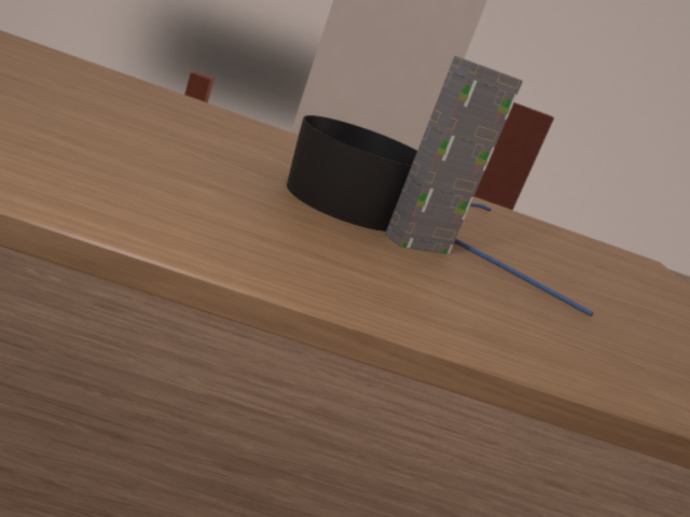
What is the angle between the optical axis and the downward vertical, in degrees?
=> 71
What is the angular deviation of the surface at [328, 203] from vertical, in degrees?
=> 5
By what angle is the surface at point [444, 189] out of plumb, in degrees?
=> 0
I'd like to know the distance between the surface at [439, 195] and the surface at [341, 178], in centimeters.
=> 12
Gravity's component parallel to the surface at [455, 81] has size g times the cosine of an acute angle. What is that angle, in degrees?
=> 0
